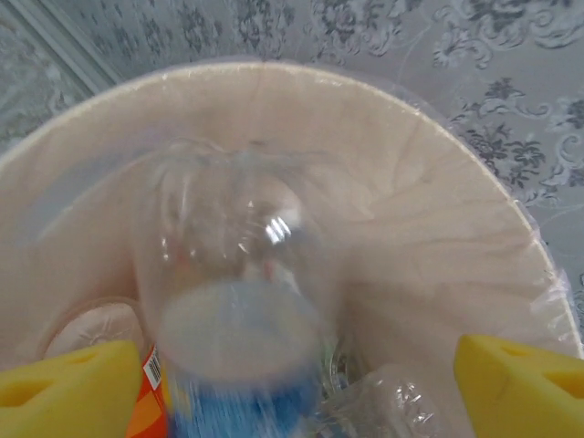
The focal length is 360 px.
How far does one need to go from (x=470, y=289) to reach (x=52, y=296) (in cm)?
23.2

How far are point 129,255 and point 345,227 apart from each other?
0.508 feet

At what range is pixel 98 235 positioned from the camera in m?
0.20

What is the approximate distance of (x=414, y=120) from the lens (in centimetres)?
17.5

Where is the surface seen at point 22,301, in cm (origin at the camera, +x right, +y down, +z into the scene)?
(-12.0, 3.6, 15.6)

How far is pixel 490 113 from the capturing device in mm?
176

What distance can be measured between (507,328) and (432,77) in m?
0.14

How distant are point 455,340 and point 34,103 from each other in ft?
1.61

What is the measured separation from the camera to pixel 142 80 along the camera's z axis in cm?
13.5

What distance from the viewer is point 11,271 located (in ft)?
0.46

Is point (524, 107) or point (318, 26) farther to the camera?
point (318, 26)

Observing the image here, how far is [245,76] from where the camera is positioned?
0.15 m

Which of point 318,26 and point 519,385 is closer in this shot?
point 519,385

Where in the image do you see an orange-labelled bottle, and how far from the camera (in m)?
[147,405], 0.199 m

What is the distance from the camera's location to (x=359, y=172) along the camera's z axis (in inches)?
8.86

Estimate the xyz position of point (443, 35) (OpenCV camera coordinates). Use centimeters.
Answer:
(7.1, -8.8, 16.8)

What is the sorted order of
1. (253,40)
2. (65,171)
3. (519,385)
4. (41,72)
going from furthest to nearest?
(41,72), (253,40), (65,171), (519,385)

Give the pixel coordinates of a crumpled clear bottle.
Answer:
(392, 401)

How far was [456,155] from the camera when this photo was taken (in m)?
0.18

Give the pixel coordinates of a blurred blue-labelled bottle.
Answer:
(238,275)
